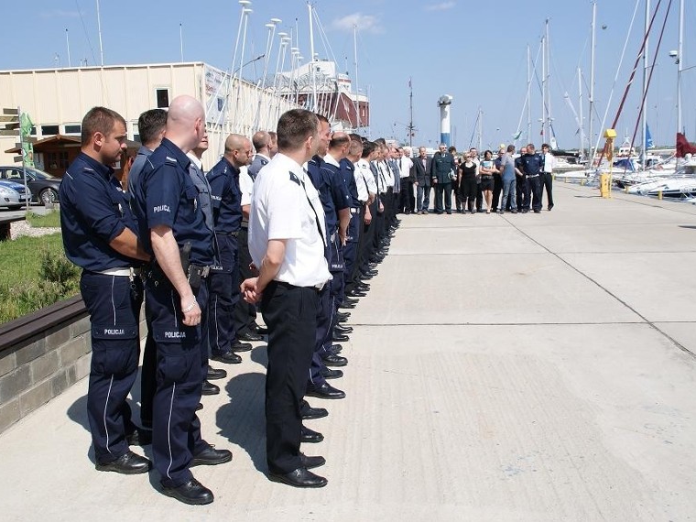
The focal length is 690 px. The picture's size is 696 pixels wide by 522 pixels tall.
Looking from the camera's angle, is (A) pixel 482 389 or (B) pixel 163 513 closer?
(B) pixel 163 513

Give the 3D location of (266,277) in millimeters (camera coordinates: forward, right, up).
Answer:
(3548, -419, -83)

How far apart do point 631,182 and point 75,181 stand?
31.0 m

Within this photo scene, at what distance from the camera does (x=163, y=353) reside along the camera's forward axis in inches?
140

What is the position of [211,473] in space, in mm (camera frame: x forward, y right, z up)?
(3895, -778, -1210)

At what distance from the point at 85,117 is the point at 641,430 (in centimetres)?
389

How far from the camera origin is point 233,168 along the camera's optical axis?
6.26 m

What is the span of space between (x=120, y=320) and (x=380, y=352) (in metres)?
2.91

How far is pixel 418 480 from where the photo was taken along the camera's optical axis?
3.74 meters

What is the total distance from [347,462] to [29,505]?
171cm

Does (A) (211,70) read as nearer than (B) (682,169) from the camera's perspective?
No

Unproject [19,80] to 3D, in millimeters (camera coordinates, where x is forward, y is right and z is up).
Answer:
(40146, -19214, 10586)

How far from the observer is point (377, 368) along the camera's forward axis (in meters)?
5.75

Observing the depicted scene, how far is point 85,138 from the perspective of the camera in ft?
12.7

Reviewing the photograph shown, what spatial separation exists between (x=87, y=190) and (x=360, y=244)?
590cm

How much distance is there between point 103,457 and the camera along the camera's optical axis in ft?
13.0

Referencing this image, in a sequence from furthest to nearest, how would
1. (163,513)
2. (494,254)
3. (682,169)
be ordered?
(682,169) > (494,254) > (163,513)

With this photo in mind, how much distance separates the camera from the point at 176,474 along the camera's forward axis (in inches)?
143

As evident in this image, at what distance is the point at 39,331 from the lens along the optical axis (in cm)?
476

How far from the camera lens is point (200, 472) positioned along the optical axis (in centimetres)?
392

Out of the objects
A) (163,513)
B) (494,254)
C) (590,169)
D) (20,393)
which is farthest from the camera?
(590,169)

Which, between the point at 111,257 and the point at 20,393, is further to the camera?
the point at 20,393

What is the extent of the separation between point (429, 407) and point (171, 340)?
2051 mm
